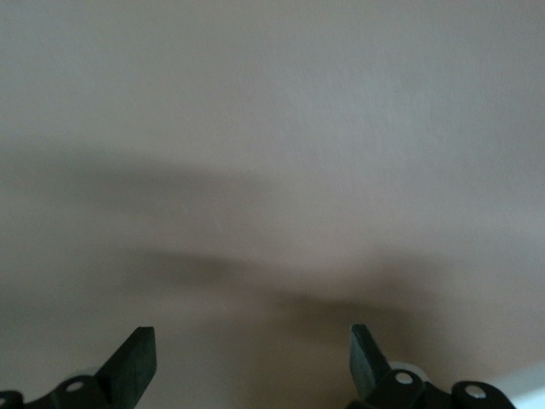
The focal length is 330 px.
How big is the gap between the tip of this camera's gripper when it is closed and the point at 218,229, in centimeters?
11.0

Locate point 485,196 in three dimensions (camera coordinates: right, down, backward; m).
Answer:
(0.172, -0.010, -0.267)

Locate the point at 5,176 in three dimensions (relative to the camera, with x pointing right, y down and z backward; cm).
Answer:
(-19.8, -2.3, -24.0)

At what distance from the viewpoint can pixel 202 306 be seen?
27.0cm

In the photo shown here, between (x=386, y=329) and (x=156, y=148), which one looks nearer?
(x=156, y=148)

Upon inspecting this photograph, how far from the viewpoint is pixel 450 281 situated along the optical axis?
0.28 metres

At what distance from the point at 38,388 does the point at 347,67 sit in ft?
1.18

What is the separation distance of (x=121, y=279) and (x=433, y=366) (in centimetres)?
28.0

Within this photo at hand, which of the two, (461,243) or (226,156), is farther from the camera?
(461,243)

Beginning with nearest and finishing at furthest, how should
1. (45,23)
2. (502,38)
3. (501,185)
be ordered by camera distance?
(45,23) → (502,38) → (501,185)

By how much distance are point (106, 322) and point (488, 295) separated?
0.32 m

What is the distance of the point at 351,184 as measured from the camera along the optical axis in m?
0.26

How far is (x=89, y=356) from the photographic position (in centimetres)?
27.3

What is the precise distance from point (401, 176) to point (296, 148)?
0.09m

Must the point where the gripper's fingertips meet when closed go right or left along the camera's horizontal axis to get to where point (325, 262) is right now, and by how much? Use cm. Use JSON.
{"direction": "right", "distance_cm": 5.2}

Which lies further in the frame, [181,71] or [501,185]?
[501,185]

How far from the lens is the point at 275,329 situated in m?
0.28

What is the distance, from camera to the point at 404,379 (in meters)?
0.10

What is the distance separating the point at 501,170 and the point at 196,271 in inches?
10.16

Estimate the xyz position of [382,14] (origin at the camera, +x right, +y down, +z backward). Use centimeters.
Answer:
(7.7, -13.9, -23.5)

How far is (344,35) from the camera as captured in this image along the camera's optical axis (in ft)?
0.77

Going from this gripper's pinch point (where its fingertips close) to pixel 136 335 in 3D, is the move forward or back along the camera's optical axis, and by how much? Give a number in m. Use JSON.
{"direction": "back", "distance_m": 0.026}

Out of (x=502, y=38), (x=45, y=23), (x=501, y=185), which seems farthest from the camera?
(x=501, y=185)

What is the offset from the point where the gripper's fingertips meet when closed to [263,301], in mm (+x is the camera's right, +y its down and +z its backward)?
(1, 15, -109)

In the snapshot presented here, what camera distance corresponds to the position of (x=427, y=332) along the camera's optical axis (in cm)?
28.9

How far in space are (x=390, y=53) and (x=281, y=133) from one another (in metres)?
0.10

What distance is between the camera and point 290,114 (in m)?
0.24
